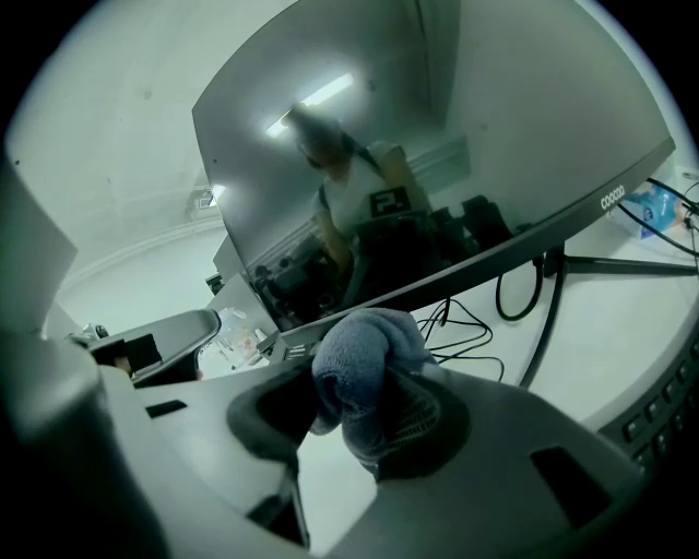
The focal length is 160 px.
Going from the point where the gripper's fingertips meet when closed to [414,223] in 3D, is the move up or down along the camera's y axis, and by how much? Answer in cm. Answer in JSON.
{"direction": "up", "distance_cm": 8.7}

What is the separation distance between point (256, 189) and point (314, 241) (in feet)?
0.239

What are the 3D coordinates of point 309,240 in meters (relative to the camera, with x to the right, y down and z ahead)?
(-0.029, -0.027, 0.122)

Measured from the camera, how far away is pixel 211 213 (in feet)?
9.600

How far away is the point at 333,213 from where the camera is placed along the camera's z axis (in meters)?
0.111

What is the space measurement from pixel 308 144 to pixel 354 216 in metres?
0.065

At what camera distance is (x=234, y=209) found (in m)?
0.134

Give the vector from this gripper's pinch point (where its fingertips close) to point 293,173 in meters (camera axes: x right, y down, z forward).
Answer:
(-0.035, -0.131, 0.003)

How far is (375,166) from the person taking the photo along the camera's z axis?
0.094 metres

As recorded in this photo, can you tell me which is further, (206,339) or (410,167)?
(206,339)

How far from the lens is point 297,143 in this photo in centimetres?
10.1

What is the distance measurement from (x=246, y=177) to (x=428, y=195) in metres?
0.150

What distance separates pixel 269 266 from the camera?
0.139m

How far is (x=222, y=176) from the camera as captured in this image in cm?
12.9

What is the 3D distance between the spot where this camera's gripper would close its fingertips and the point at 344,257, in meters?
0.068

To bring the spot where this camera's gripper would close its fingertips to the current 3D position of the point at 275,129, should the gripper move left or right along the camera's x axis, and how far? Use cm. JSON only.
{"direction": "left", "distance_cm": 5.2}

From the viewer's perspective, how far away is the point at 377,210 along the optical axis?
4.03 inches

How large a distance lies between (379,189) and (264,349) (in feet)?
1.453

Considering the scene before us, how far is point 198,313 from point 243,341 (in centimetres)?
38.6

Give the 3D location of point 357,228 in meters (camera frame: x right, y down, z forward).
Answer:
(0.006, -0.032, 0.110)

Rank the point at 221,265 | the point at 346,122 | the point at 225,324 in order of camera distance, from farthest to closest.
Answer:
the point at 221,265 → the point at 225,324 → the point at 346,122

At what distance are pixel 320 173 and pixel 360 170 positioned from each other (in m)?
0.029

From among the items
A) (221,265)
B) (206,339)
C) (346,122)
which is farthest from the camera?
(221,265)

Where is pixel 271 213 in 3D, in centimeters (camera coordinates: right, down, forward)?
(-6.3, -5.2, 12.4)

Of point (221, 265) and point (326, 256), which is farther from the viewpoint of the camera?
point (221, 265)

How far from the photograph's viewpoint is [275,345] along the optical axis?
0.308 meters

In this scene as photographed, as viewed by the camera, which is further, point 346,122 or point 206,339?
point 206,339
